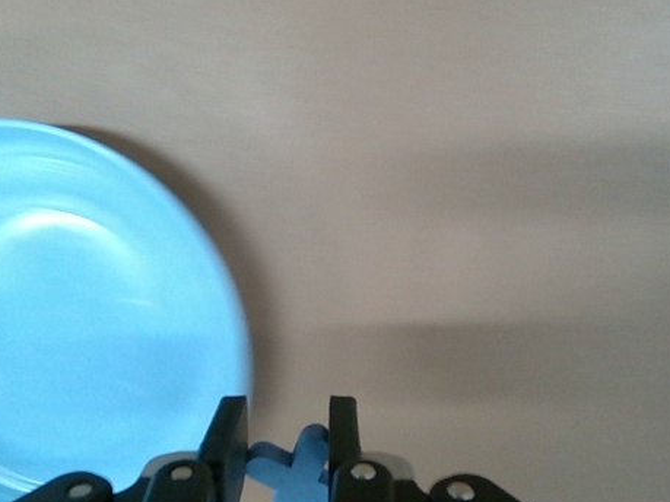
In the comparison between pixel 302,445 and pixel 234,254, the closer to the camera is pixel 302,445.
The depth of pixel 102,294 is 0.252 m.
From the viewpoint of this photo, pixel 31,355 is 0.260 m away.
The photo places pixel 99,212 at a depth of 0.244 m.
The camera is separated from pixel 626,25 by 0.217 m.
